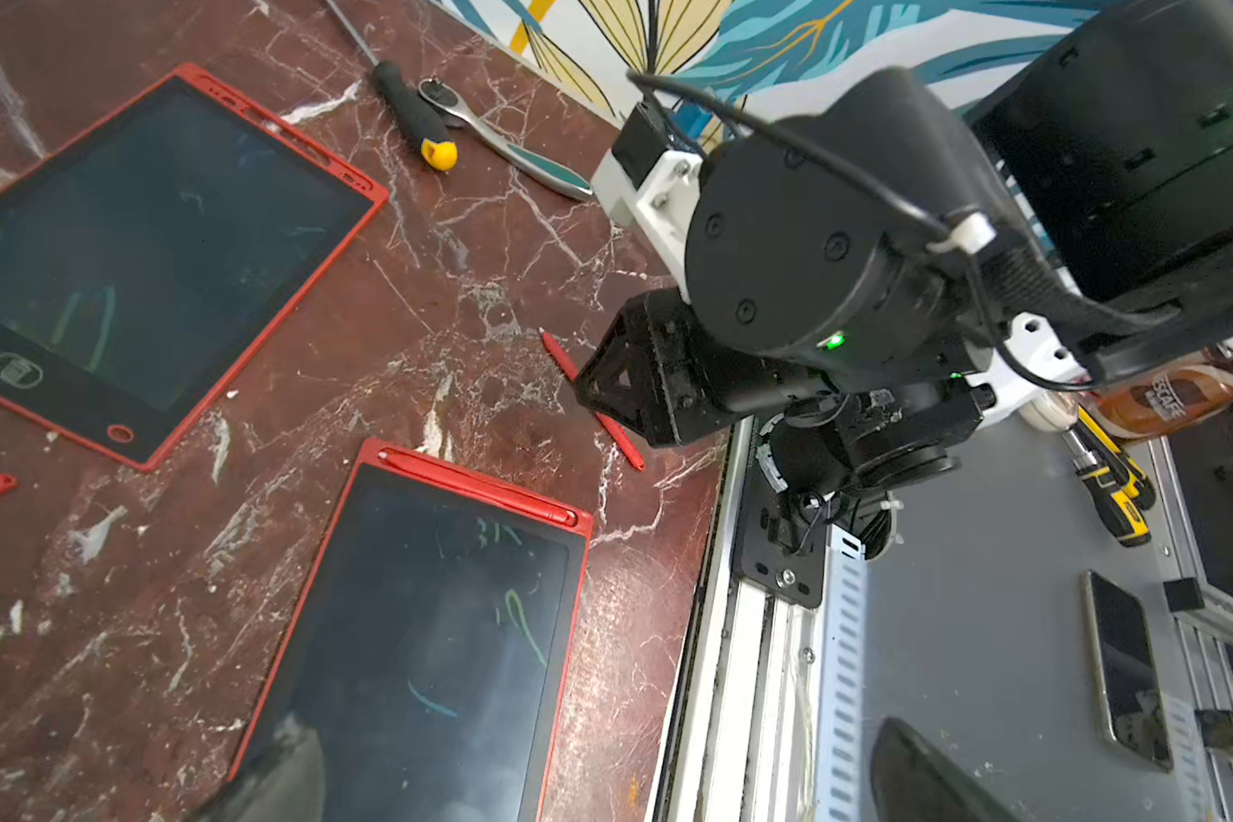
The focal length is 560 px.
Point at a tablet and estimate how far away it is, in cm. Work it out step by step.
Location: (115, 281)
Edge pixels: (24, 176), (243, 365)
Size in the image = sqrt((243 - 24)**2 + (365 - 176)**2) = 289 px
Real size ~ 14.8 cm
Depth = focal length * real size / size in the image = 560 * 14.8 / 289 = 28.7 cm
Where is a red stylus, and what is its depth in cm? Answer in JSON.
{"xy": [555, 351], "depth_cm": 39.4}
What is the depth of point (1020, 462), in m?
0.557
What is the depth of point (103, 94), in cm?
33.4
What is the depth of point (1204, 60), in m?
0.141
